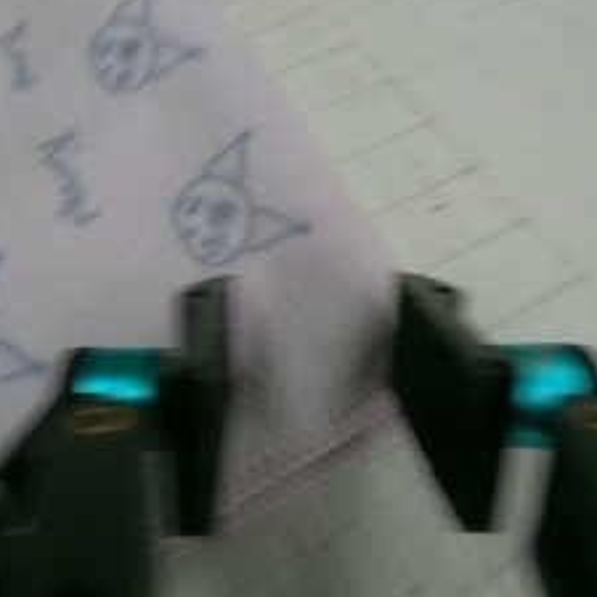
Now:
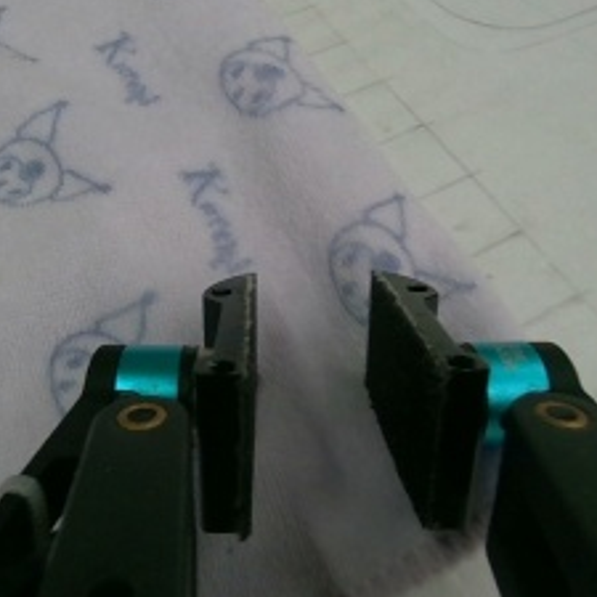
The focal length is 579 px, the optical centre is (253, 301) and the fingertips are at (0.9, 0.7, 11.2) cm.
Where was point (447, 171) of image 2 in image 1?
[404, 119]
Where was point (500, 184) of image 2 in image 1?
[457, 128]
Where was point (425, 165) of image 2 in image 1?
[387, 114]
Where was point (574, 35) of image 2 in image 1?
out of view
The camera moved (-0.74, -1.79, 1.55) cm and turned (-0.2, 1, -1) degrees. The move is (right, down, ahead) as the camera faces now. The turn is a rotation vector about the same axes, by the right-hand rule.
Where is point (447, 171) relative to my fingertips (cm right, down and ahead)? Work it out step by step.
Match in image 1: (404, 119)
Lens distortion: small
With the camera's turn undone = (404, 119) rotated by (0.2, -1, 1) degrees = (397, 120)
Parallax in y = 120 - 171 = -51 px
Pixels from centre = 120 - 301 = -181 px
Depth = (focal length * move down - pixels from centre * move ahead) / parallax = (579 * (-1.79) - (-181) * 1.55) / (-51) = (-1036.41 - (-280.55)) / (-51) = -755.86 / (-51) = 14.8 cm
Right of the camera = (x - centre x) * depth / focal length = (447 - 253) * 14.8 / 579 = 5.0 cm
Down from the camera = (y - centre y) * depth / focal length = (171 - 301) * 14.8 / 579 = -3.3 cm
From the fingertips = (right, down, depth) - fingertips = (5.0, -3.3, 14.8) - (0.9, 0.7, 11.2) = (4.1, -4.0, 3.6) cm
Between the fingers? no
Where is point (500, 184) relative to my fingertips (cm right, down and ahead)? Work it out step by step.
Match in image 1: (457, 128)
Lens distortion: small
With the camera's turn undone = (457, 128) rotated by (0.2, -1, 1) degrees = (449, 130)
Parallax in y = 130 - 184 = -54 px
Pixels from centre = 130 - 301 = -171 px
Depth = (focal length * move down - pixels from centre * move ahead) / parallax = (579 * (-1.79) - (-171) * 1.55) / (-54) = (-1036.41 - (-265.05)) / (-54) = -771.36 / (-54) = 14.3 cm
Right of the camera = (x - centre x) * depth / focal length = (500 - 253) * 14.3 / 579 = 6.1 cm
Down from the camera = (y - centre y) * depth / focal length = (184 - 301) * 14.3 / 579 = -2.9 cm
From the fingertips = (right, down, depth) - fingertips = (6.1, -2.9, 14.3) - (0.9, 0.7, 11.2) = (5.2, -3.6, 3.1) cm
Between the fingers? no
